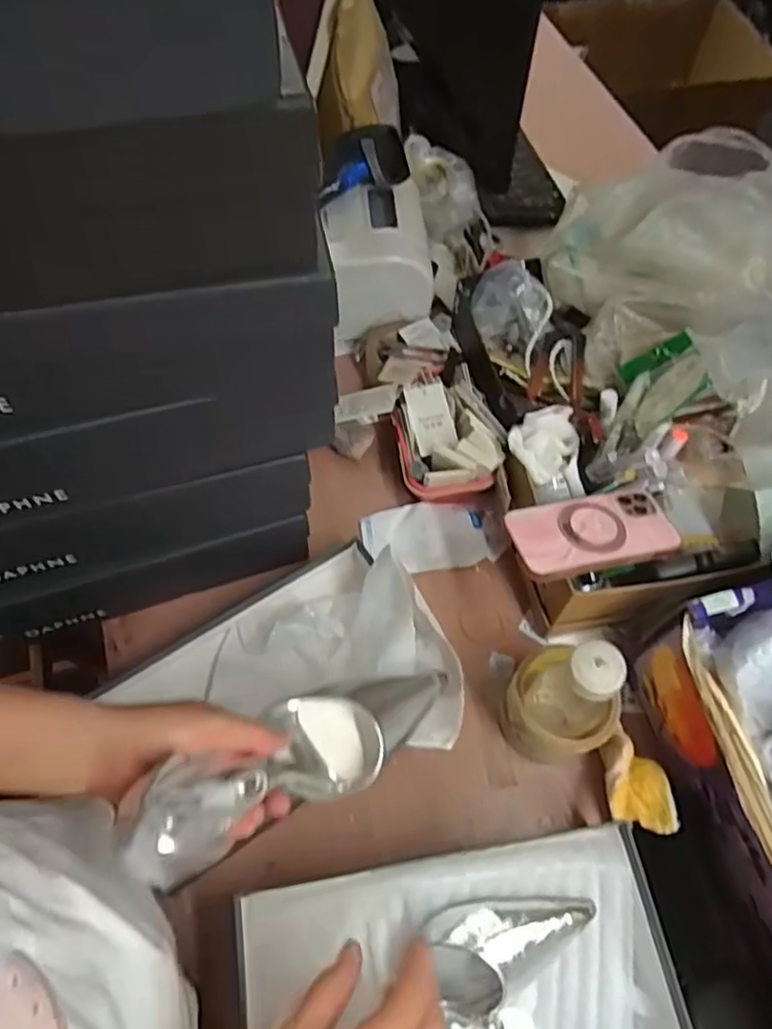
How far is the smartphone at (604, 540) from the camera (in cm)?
58.3
